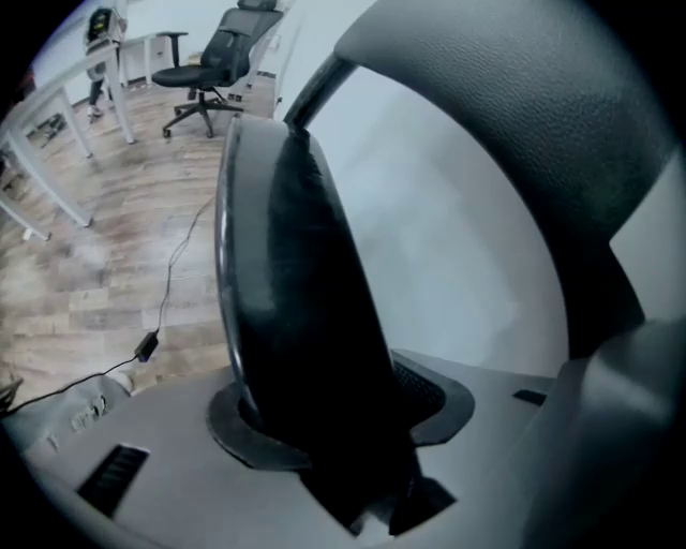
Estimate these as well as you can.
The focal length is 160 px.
What's the camera's distance to point 205,294? Answer in a sentence. -> Looking through the camera, point 205,294 is about 590 mm away.
Need depth of point 199,203 from the camera. Answer in a sentence. -> Point 199,203 sits 662 mm from the camera.
Tell me if point 203,303 is nearer to the camera than 1400 mm. Return a boolean. -> True
